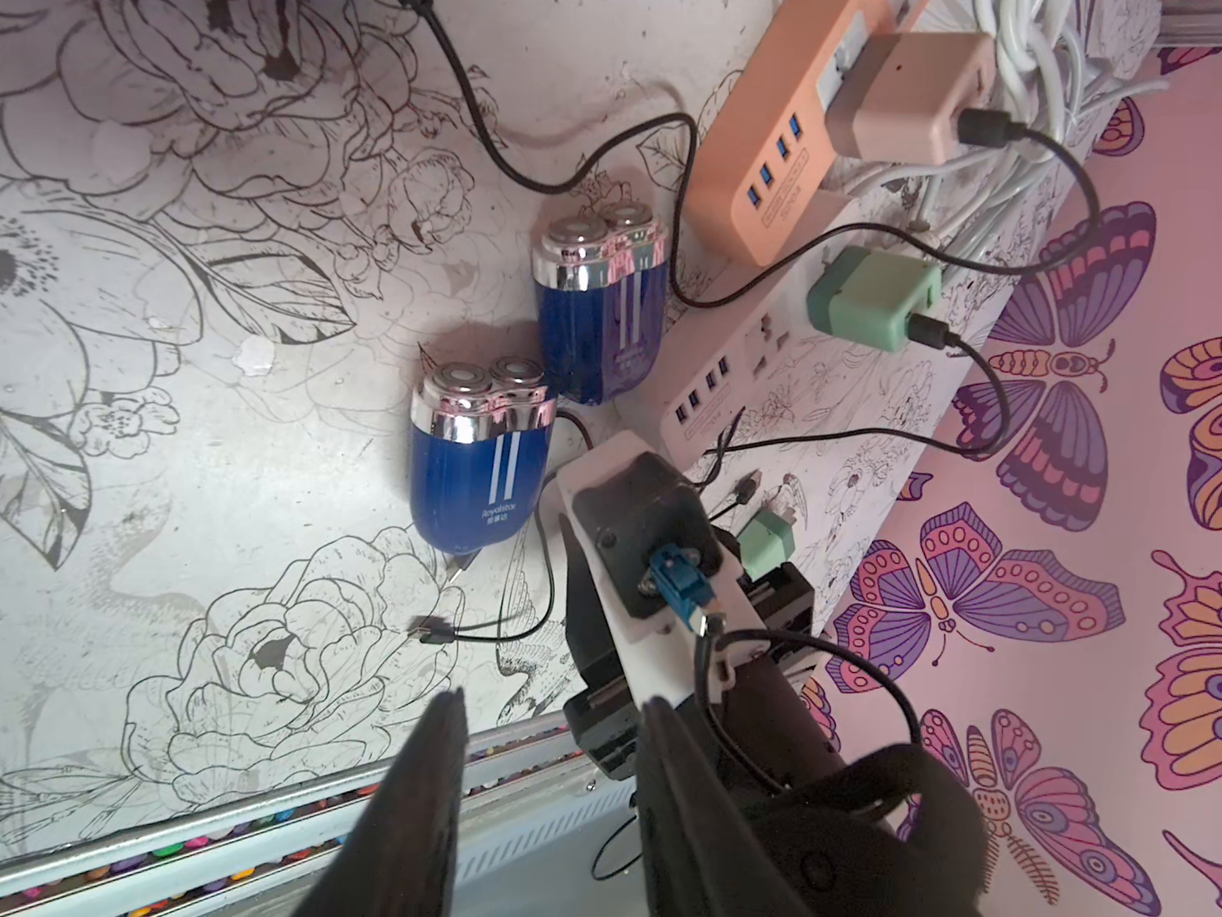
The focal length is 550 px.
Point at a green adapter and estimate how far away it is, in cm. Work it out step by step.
Position in the image: (874, 288)
Endpoints: (862, 344), (884, 252)
Size in the image = √((884 - 862)² + (344 - 252)²) = 95 px
Actual size ≈ 4.7 cm
Depth = focal length × actual size / size in the image = 550 × 4.7 / 95 = 27.2 cm
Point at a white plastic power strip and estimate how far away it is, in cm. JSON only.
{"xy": [721, 353], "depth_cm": 26.6}
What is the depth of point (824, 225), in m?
0.28
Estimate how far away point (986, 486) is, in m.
0.64
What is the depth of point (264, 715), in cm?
22.7
